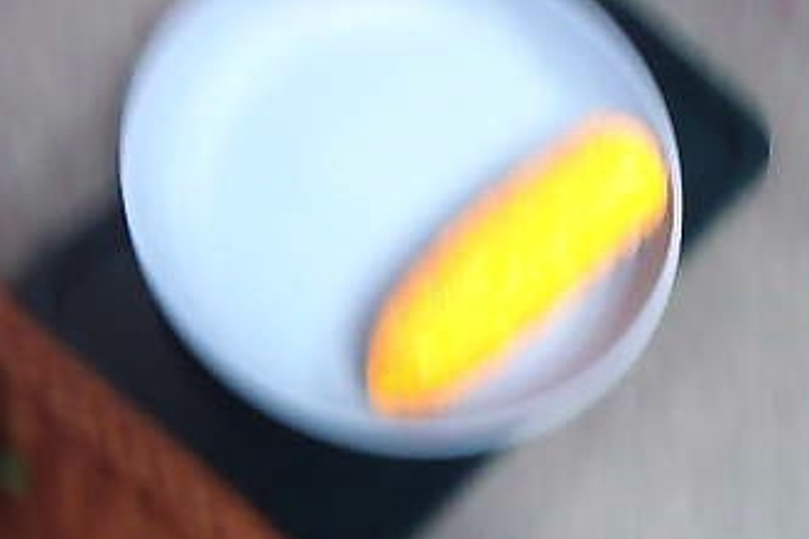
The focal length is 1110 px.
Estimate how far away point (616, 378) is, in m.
0.429
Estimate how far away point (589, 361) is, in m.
0.410
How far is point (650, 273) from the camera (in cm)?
41.9
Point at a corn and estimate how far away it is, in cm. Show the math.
Pixel: (579, 207)
Edges: (368, 388), (654, 137)
Apparent span = sqrt((654 - 368)^2 + (388 - 137)^2) = 381 px
True span ≈ 14.7 cm
Distance from the camera = focal length * true span / apparent span = 1110 * 14.7 / 381 = 42.8 cm
